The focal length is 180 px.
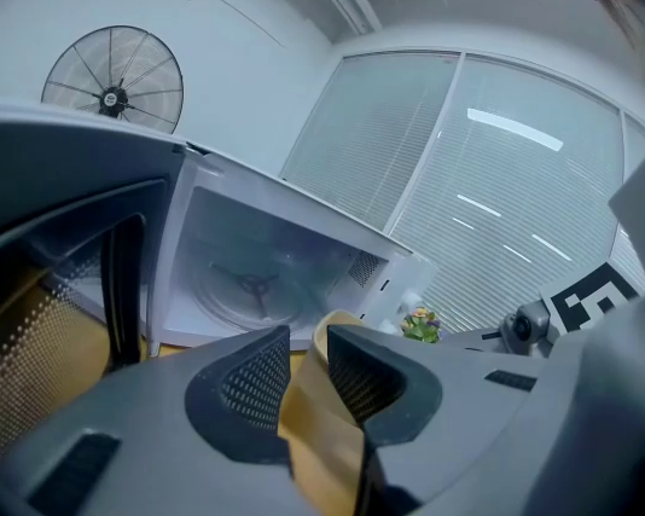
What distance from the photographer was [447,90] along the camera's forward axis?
726mm

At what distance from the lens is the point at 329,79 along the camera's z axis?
4.065ft

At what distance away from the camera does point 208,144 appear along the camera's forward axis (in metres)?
1.075

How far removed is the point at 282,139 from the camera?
1.356 m

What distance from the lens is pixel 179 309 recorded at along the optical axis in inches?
8.02

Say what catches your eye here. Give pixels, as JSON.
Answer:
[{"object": "tan wall", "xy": [313, 415]}]

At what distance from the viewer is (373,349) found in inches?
2.86

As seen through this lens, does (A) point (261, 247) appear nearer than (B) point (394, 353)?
No

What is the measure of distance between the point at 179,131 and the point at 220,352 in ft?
5.280

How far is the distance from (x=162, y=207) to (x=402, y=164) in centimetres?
111.4

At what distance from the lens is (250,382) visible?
2.88 inches

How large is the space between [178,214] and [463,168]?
3.646ft

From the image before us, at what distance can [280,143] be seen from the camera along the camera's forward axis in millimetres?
1366

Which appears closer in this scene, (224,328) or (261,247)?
(224,328)

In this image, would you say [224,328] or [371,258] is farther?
[371,258]

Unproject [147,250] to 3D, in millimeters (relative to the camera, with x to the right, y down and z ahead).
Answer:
(-122, -2, 97)

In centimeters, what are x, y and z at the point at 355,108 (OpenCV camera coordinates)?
(26.9, -110.3, 109.2)

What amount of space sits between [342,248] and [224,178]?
0.275 meters
